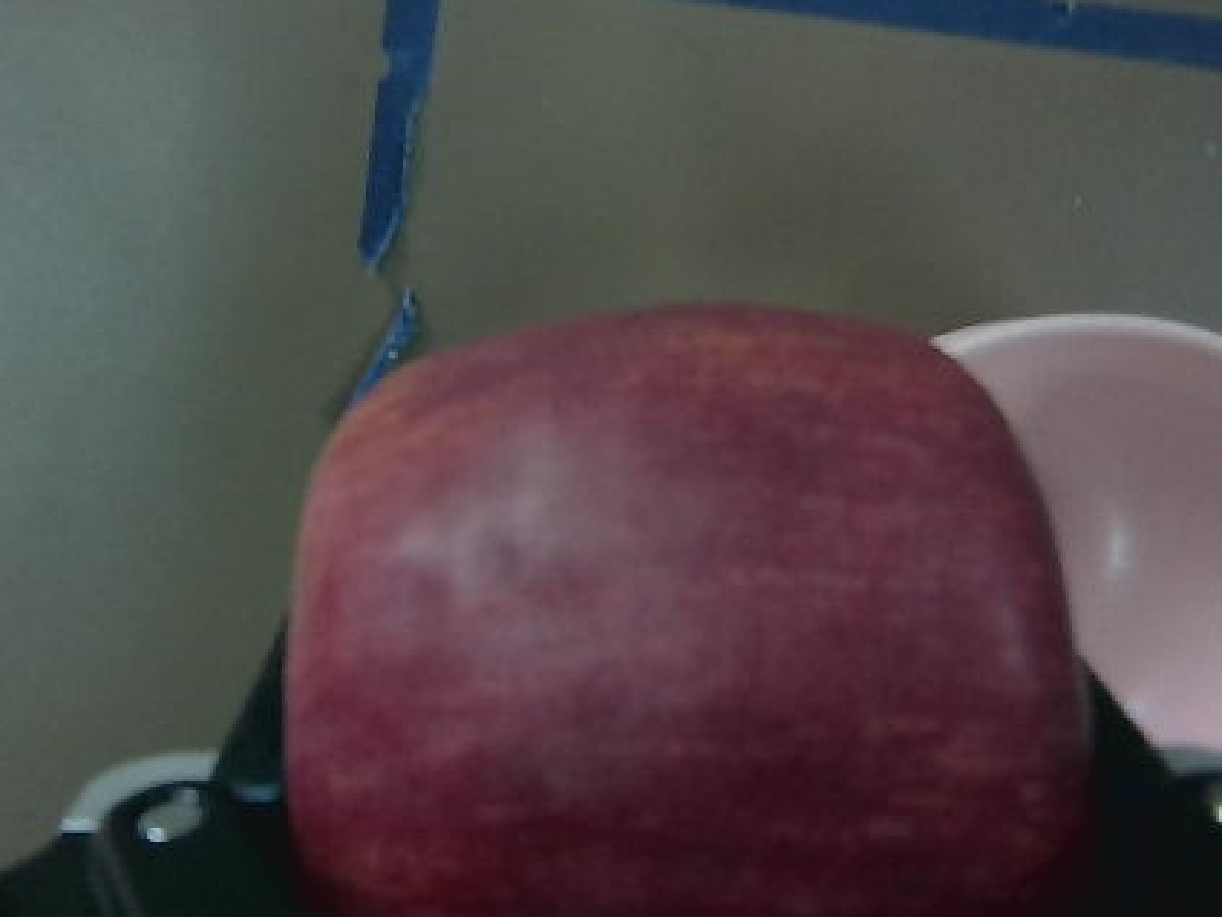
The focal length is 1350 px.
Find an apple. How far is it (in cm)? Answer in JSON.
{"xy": [687, 684], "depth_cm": 10.5}
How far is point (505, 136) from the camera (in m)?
0.263
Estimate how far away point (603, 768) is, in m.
0.104
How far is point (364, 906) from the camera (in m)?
0.108
